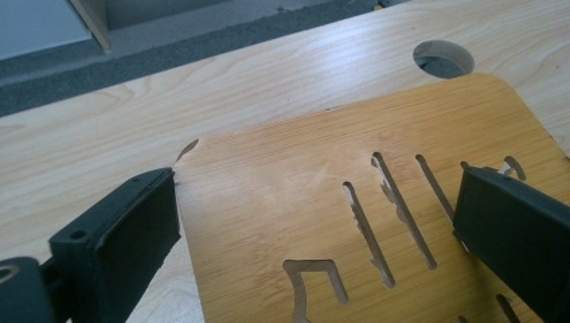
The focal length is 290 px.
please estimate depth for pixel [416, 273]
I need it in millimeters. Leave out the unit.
81
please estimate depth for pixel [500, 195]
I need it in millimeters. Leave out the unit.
68
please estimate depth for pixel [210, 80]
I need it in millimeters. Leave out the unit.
242
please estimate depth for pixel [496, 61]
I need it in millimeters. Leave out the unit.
240
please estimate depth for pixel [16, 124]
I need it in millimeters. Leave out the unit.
224
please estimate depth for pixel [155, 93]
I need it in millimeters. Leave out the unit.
236
